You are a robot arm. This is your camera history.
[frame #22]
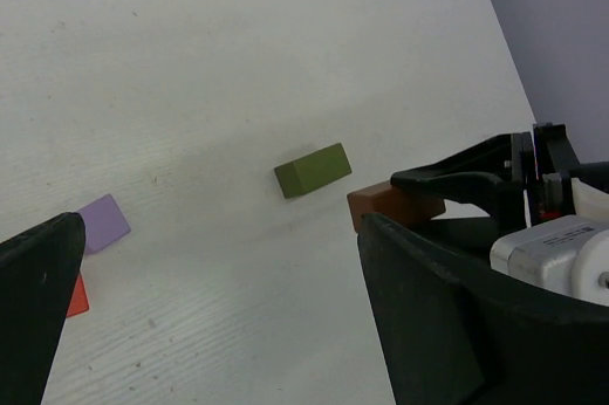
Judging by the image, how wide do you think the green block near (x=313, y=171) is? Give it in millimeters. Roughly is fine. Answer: 30 millimetres.
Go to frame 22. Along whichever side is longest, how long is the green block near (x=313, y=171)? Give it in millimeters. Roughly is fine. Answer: 67 millimetres.
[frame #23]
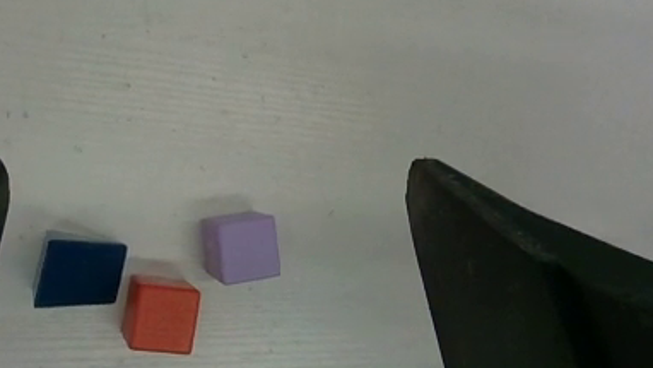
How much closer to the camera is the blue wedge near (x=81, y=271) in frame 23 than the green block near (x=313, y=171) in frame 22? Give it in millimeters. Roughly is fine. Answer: 98 millimetres.
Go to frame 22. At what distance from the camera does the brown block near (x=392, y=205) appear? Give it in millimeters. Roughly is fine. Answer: 334 millimetres.
